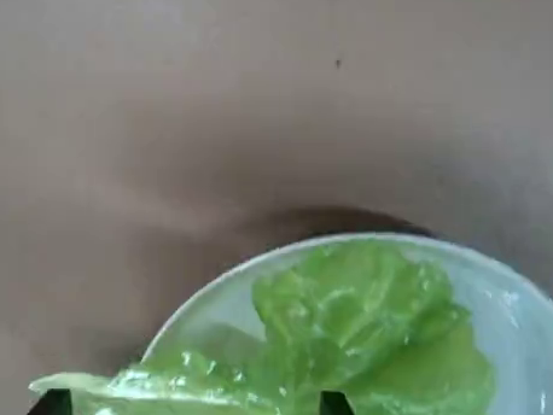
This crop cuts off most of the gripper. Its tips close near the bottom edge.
How far am I from the lettuce seen at [318, 340], measured at the fingertips? Give it in centimetres. Round it.
Answer:
roughly 5 centimeters
